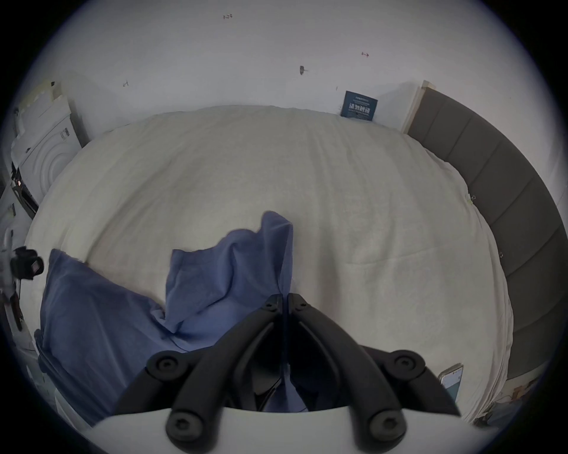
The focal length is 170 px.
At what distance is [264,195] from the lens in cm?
26.3

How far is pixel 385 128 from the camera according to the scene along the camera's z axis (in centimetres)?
57.3

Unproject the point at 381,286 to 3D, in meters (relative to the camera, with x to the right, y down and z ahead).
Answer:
(0.128, 0.079, 0.189)

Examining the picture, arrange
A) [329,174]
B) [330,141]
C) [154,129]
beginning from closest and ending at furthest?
1. [329,174]
2. [330,141]
3. [154,129]

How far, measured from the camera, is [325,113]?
61.3 cm

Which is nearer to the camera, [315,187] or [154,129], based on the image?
[315,187]

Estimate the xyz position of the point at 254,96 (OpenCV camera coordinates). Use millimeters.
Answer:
(-139, -615, 629)

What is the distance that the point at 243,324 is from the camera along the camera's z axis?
70mm

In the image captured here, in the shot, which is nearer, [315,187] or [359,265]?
[359,265]

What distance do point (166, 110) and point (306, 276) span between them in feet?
3.38

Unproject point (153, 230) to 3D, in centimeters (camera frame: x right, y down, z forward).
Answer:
(-20.1, 0.5, 20.9)

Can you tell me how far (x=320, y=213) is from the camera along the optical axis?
24.9cm

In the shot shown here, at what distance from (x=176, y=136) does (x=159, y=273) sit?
0.43 m

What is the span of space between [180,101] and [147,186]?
0.70 meters

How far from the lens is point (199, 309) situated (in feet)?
0.53

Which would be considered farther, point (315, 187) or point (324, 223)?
point (315, 187)

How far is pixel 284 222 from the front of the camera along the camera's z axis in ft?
0.73

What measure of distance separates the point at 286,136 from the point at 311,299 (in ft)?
1.25

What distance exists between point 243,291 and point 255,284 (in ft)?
0.05

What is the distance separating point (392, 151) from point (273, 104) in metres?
0.58

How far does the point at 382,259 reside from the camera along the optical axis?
211 mm

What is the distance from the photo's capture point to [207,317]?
0.16 metres

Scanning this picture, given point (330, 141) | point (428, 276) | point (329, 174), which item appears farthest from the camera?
point (330, 141)
